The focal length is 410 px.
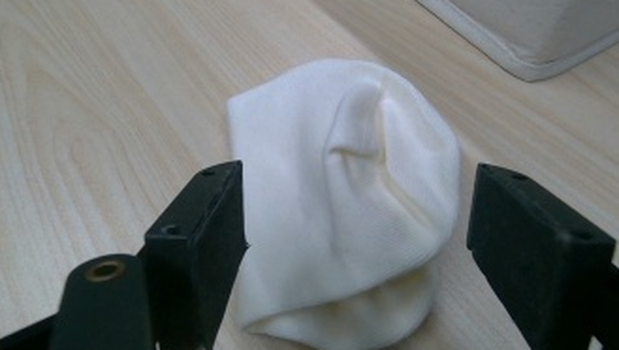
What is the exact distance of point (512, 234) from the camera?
7.9cm

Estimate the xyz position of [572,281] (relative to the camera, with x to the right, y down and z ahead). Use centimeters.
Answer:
(4.3, 1.7, 6.6)

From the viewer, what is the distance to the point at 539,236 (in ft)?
0.234

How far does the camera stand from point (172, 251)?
67 millimetres

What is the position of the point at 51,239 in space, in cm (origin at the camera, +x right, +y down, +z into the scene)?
(-9.4, 2.3, 15.1)

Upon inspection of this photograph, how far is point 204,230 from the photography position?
0.235 feet

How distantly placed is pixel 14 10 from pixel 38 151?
98 mm

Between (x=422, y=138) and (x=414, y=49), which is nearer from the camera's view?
(x=422, y=138)

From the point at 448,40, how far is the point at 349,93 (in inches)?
2.94

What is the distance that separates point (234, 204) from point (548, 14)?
131 mm

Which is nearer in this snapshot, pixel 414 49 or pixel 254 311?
pixel 254 311

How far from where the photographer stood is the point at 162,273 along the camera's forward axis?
2.68 inches

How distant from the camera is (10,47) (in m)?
0.199

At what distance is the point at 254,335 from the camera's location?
0.428ft

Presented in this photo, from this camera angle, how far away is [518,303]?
77 millimetres

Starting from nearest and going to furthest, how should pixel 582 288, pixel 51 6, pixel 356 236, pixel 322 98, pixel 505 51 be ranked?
pixel 582 288
pixel 356 236
pixel 322 98
pixel 505 51
pixel 51 6

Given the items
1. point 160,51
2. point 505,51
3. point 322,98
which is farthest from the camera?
point 160,51

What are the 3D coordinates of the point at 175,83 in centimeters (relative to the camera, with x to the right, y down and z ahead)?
(-5.9, -4.1, 18.1)

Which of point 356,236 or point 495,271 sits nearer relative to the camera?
point 495,271

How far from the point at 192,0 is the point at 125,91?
6.1cm

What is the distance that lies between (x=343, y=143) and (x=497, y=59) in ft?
0.307

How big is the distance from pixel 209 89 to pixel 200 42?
0.030 meters

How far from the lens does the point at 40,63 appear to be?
19.3 centimetres
